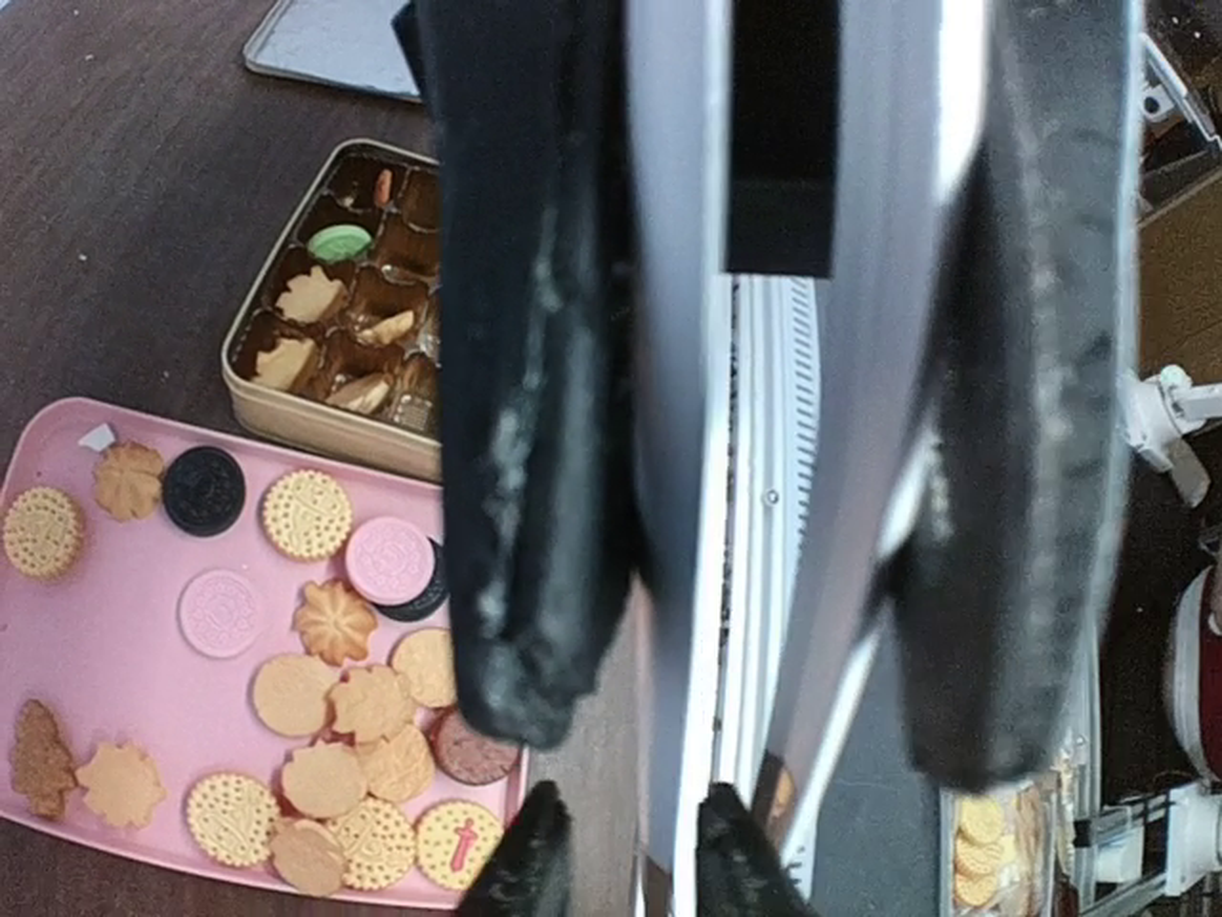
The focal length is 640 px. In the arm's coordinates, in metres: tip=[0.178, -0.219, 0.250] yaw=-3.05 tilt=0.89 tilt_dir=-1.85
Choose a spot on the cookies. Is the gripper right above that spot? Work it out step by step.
Cookies: pixel (306, 512)
Where the gripper would land: (441, 745)
Offset right in the picture ~ -0.081 m
Offset up in the picture ~ 0.109 m
Picture right, in the arm's axes = (cos(yaw), sin(yaw)) = (cos(-3.05), sin(-3.05)) = (-0.996, -0.091)
Picture up, in the arm's axes = (-sin(yaw), cos(yaw)) = (0.091, -0.996)
Move = offset right * picture right + offset up * picture up = -0.081 * (-0.996, -0.091) + 0.109 * (0.091, -0.996) = (0.091, -0.101) m
Target = tip + move = (0.178, -0.219) + (0.091, -0.101) = (0.269, -0.320) m
Length of the move = sqrt(0.091**2 + (-0.101)**2) = 0.136 m
Lined up (within 0.02 m)? 0.136 >= 0.02, so no
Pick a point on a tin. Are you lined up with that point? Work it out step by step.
Tin: pixel (316, 436)
Where the gripper would land: (441, 745)
Offset right in the picture ~ -0.084 m
Offset up in the picture ~ 0.148 m
Picture right, in the arm's axes = (cos(yaw), sin(yaw)) = (cos(-3.05), sin(-3.05)) = (-0.996, -0.091)
Picture up, in the arm's axes = (-sin(yaw), cos(yaw)) = (0.091, -0.996)
Move = offset right * picture right + offset up * picture up = -0.084 * (-0.996, -0.091) + 0.148 * (0.091, -0.996) = (0.097, -0.140) m
Target = tip + move = (0.178, -0.219) + (0.097, -0.140) = (0.275, -0.359) m
Length of the move = sqrt(0.097**2 + (-0.140)**2) = 0.170 m
Lined up (within 0.02 m)? 0.170 >= 0.02, so no
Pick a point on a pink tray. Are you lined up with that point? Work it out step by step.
Pink tray: pixel (105, 650)
Where the gripper would land: (441, 745)
Offset right in the picture ~ -0.181 m
Offset up in the picture ~ 0.024 m
Picture right, in the arm's axes = (cos(yaw), sin(yaw)) = (cos(-3.05), sin(-3.05)) = (-0.996, -0.091)
Picture up, in the arm's axes = (-sin(yaw), cos(yaw)) = (0.091, -0.996)
Move = offset right * picture right + offset up * picture up = -0.181 * (-0.996, -0.091) + 0.024 * (0.091, -0.996) = (0.182, -0.007) m
Target = tip + move = (0.178, -0.219) + (0.182, -0.007) = (0.360, -0.226) m
Length of the move = sqrt(0.182**2 + (-0.007)**2) = 0.182 m
Lined up (within 0.02 m)? 0.182 >= 0.02, so no
